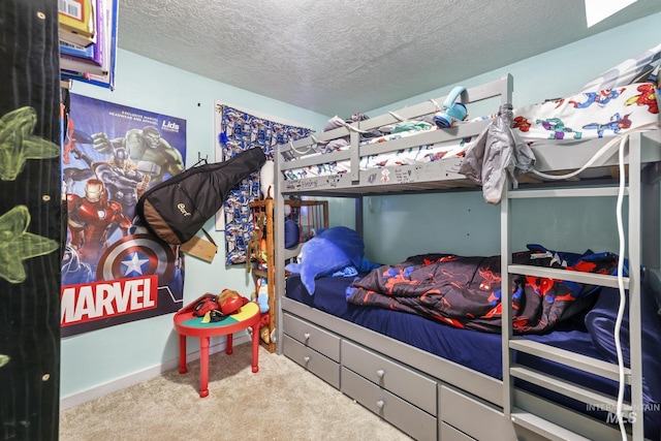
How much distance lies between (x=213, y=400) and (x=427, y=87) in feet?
10.4

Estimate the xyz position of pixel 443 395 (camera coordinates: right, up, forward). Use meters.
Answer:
(0.61, -0.94, 1.52)

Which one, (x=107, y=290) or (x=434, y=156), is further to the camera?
(x=107, y=290)

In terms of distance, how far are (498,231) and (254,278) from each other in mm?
2269

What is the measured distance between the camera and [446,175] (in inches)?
58.6

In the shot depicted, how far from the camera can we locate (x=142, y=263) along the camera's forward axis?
223 centimetres

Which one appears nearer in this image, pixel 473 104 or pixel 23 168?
pixel 23 168

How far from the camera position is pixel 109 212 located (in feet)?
6.85

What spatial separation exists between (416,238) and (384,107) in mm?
1525

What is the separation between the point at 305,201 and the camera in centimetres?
296

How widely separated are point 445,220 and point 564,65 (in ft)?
4.62

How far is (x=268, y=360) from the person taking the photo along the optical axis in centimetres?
249

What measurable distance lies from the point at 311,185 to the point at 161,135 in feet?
4.21

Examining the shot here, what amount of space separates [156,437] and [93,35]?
2.01 meters

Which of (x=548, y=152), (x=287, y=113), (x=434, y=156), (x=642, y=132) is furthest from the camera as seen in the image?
(x=287, y=113)

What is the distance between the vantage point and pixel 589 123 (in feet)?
3.82

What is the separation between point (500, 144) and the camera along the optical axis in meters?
1.21

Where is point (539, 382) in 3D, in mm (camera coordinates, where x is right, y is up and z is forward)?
(863, -669, 1173)

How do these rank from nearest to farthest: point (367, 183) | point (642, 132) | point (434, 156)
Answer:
point (642, 132)
point (434, 156)
point (367, 183)

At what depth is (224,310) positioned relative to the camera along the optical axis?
2.22 metres

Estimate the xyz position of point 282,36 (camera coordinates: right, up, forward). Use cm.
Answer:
(-33, 125, 194)

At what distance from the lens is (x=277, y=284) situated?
2639mm

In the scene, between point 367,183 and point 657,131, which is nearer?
point 657,131
